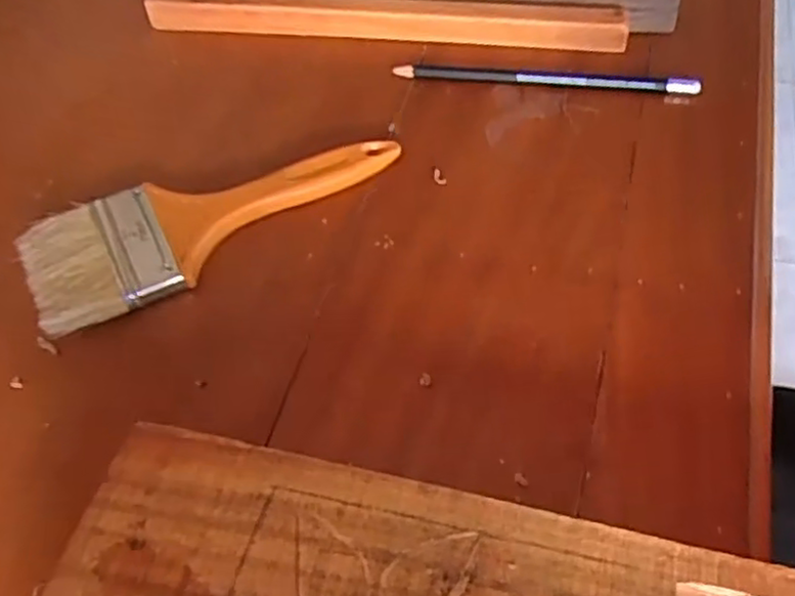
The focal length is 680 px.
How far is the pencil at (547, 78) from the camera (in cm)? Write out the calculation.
Opposite edges: (392, 72), (703, 89)
Real size across the line of sight ≈ 18.1 cm
Apparent size = √((703 - 392)² + (89 - 72)²) = 311 px
Distance = focal length × real size / apparent size = 680 × 18.1 / 311 = 39.6 cm
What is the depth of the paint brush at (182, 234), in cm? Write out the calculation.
Opposite edges: (27, 288), (401, 150)
Real size across the line of sight ≈ 20.1 cm
Apparent size = √((401 - 27)² + (288 - 150)²) = 399 px
Distance = focal length × real size / apparent size = 680 × 20.1 / 399 = 34.3 cm
